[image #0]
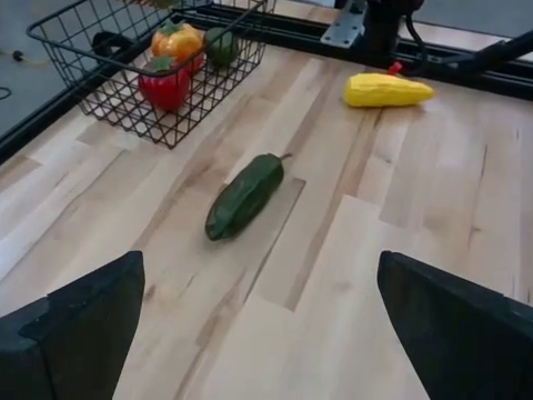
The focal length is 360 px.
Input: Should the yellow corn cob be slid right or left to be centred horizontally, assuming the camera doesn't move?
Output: Left.
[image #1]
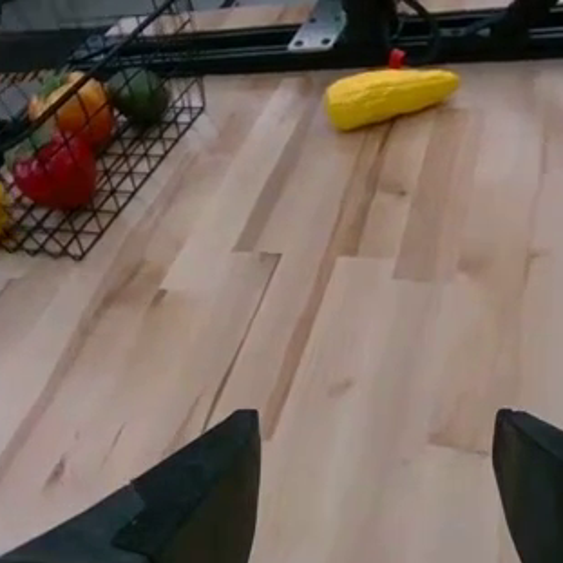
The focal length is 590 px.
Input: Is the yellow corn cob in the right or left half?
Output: Right.
